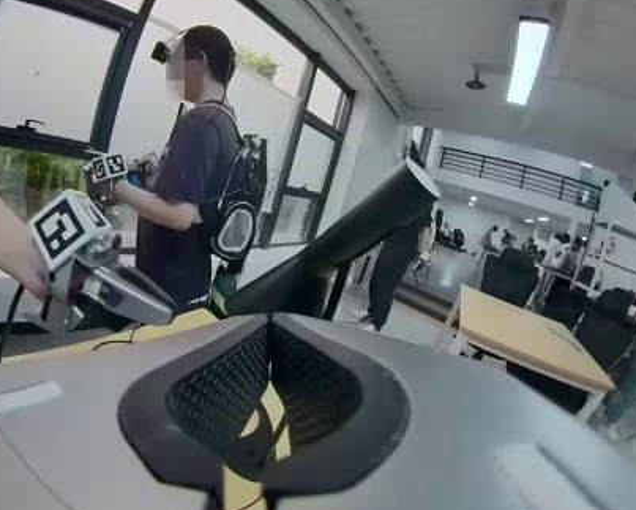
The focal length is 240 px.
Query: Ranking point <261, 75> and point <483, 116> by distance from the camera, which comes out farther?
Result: Point <483, 116>
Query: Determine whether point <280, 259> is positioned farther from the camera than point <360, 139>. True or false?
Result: False
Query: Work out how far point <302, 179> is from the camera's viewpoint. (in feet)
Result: 9.0 feet
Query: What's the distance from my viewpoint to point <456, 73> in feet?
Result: 7.1 feet
